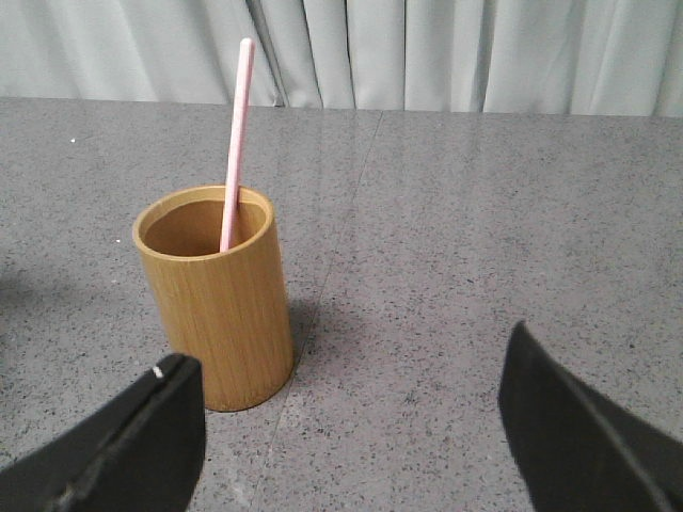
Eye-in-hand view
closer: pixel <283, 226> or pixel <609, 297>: Pixel <609, 297>
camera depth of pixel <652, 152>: 0.615 meters
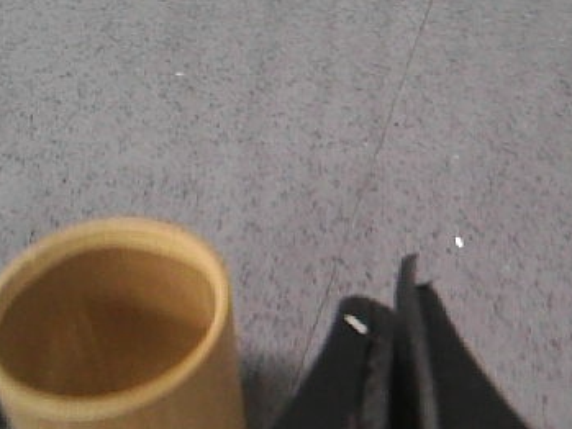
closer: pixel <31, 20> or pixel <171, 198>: Pixel <171, 198>
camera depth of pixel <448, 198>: 0.490 meters
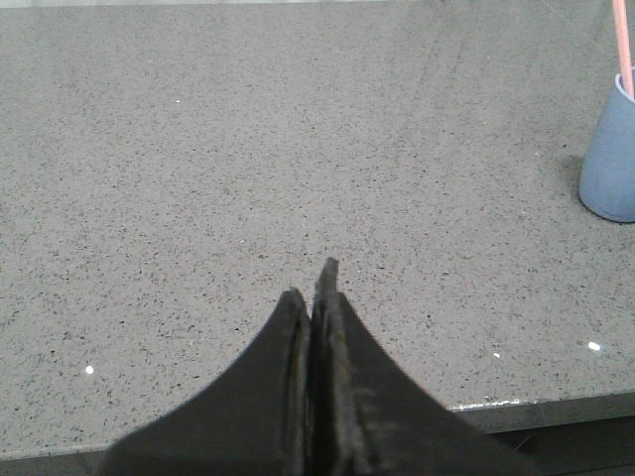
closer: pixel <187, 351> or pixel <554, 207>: Pixel <187, 351>
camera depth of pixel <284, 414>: 0.067 meters
